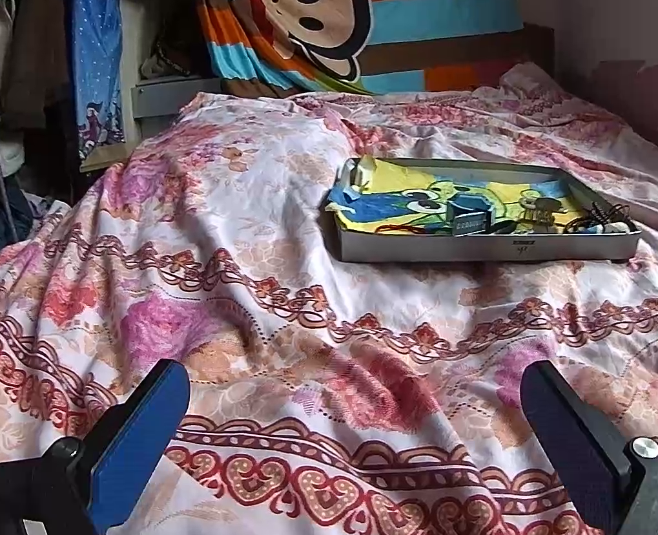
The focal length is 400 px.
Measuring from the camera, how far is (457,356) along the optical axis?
0.300 m

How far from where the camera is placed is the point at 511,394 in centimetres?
21.6

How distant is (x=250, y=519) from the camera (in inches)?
5.25

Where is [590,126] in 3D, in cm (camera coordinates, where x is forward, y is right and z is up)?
(107.5, 88.4, 47.5)

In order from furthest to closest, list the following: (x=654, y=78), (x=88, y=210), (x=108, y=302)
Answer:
(x=654, y=78), (x=88, y=210), (x=108, y=302)

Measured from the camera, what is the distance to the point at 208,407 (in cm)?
20.7

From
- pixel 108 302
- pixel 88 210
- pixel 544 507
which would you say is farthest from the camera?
pixel 88 210

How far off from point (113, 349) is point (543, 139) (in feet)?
3.800

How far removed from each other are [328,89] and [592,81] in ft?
3.977

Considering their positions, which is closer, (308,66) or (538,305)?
(538,305)

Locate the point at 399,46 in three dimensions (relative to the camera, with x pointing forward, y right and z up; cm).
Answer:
(156.6, 30.4, 99.1)

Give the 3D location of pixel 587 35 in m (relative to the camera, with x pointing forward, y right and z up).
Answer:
(1.318, 1.187, 1.071)

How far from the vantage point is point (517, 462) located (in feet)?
0.574

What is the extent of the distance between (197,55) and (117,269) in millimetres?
1313

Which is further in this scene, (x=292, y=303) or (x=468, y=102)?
(x=468, y=102)

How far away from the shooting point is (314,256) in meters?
0.357

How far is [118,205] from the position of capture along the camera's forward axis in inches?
19.02

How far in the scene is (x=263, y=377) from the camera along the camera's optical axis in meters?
0.229

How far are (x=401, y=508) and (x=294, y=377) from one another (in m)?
0.102

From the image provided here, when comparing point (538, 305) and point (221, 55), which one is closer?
point (538, 305)

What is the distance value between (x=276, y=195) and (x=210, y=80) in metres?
1.055

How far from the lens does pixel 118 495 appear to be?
0.065 meters

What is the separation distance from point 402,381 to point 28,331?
0.288 meters
